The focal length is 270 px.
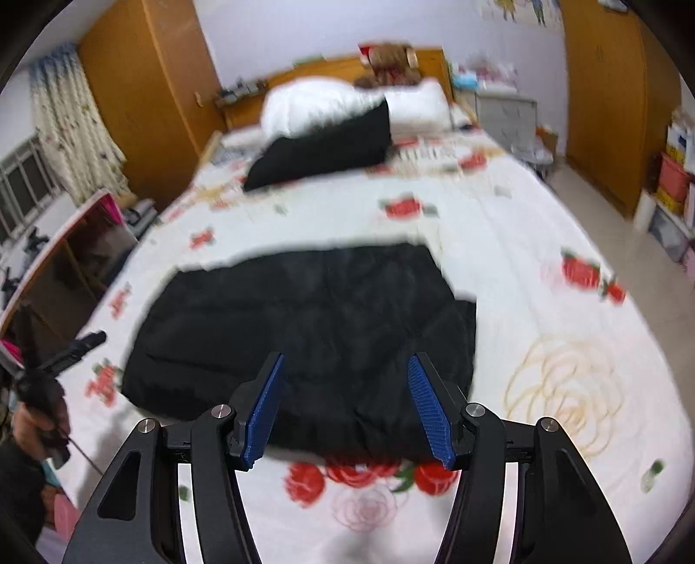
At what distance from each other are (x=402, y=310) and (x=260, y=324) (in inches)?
6.21

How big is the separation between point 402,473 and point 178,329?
335 millimetres

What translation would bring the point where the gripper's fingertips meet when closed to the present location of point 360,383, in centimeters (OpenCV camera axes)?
(1.3, 5.1, 11.5)

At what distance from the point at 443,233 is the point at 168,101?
1.573m

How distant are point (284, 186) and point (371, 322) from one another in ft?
2.297

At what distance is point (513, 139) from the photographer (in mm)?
1043

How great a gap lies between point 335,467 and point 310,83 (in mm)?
1472

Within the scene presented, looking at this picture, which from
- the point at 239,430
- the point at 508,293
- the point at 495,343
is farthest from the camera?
the point at 508,293

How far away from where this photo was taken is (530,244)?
16.55 inches

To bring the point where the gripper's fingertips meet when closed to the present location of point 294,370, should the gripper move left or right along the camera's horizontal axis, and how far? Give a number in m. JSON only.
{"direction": "left", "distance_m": 0.052}

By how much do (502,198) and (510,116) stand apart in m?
0.916

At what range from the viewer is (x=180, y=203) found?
1057 millimetres

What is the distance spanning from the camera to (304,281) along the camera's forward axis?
326mm

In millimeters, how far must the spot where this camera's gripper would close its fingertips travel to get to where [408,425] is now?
136

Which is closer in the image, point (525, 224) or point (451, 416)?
point (451, 416)

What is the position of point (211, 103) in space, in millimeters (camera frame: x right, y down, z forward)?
(-869, -1209, 1246)

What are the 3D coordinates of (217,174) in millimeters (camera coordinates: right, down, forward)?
(-677, -616, 1201)

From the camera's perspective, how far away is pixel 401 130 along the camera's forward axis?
3.065 feet

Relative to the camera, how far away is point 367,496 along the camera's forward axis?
21.1 cm

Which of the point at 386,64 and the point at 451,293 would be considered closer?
the point at 451,293

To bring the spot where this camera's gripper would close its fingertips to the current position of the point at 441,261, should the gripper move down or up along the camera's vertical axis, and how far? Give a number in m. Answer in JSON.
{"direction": "up", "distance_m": 0.088}

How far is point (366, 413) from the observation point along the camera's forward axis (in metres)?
0.229

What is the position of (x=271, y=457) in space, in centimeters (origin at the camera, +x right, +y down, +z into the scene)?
(-8.7, 19.5, 26.0)

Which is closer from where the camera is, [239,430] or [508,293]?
[239,430]

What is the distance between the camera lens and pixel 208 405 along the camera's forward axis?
0.236 meters

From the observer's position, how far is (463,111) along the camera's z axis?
1.060 metres

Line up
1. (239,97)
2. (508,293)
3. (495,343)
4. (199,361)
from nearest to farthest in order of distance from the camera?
(199,361)
(495,343)
(508,293)
(239,97)
